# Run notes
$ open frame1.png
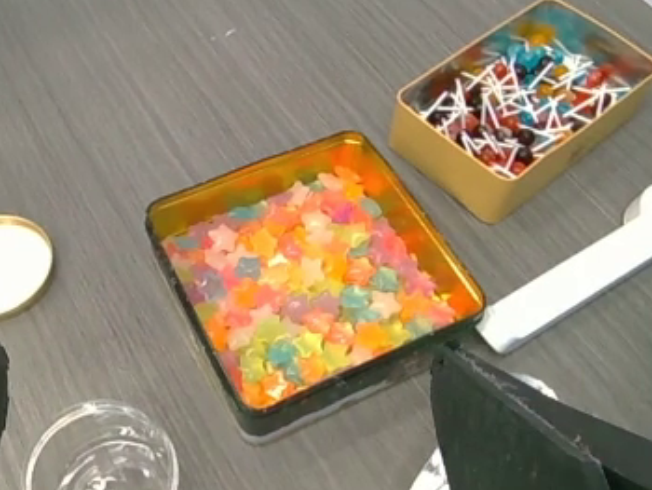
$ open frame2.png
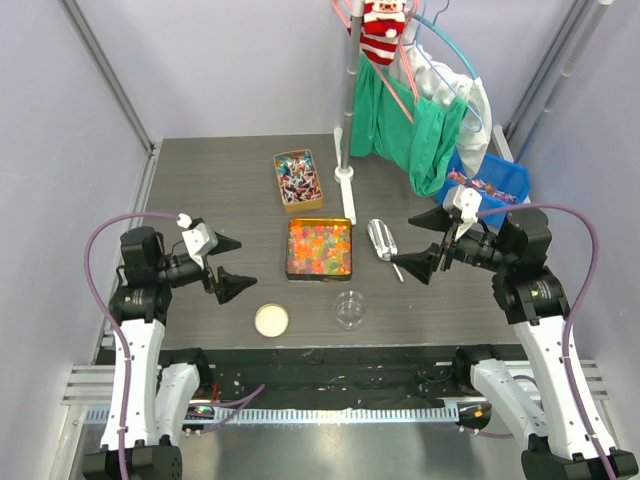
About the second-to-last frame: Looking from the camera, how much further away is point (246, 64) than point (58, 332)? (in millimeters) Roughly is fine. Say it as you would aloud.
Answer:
one hundred sixty-six millimetres
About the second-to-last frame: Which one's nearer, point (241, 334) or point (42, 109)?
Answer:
point (241, 334)
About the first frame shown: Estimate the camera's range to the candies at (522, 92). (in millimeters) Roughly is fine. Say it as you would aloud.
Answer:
six hundred twenty-four millimetres
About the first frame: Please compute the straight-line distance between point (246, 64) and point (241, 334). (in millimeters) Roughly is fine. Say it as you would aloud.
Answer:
two hundred seventy-five millimetres
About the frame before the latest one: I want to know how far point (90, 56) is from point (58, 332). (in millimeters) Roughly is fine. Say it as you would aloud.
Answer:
two hundred seventy-eight millimetres
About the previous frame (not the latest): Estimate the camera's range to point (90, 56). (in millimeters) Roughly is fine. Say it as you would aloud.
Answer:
six hundred thirty-seven millimetres
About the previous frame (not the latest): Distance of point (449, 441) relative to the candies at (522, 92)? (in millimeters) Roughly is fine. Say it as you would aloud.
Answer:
five hundred twenty-nine millimetres
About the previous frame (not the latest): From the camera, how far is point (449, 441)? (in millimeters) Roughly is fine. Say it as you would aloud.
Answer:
one hundred thirty-eight millimetres
